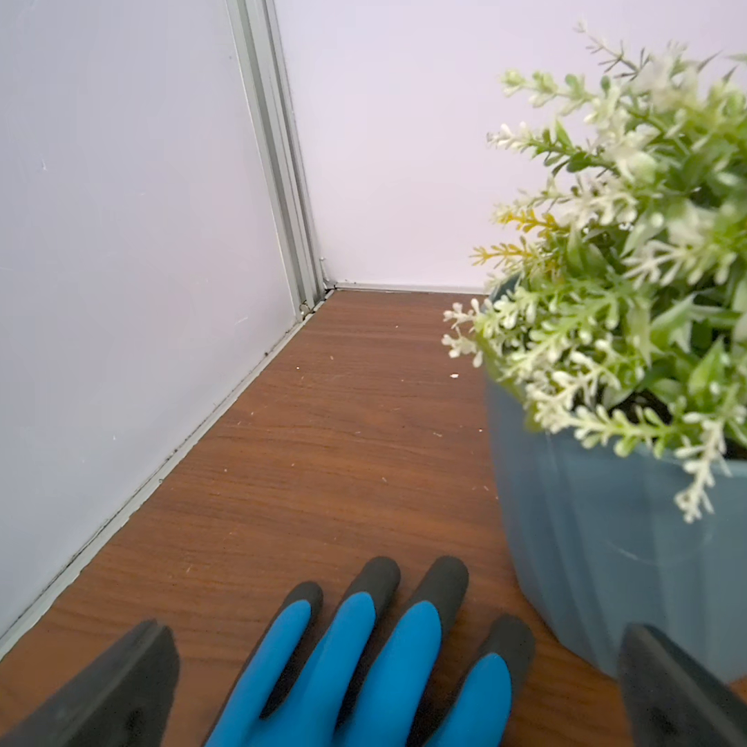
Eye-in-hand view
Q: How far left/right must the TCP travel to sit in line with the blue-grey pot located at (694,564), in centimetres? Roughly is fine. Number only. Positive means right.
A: +8
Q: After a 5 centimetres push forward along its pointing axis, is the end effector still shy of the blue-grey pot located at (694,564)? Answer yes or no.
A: No
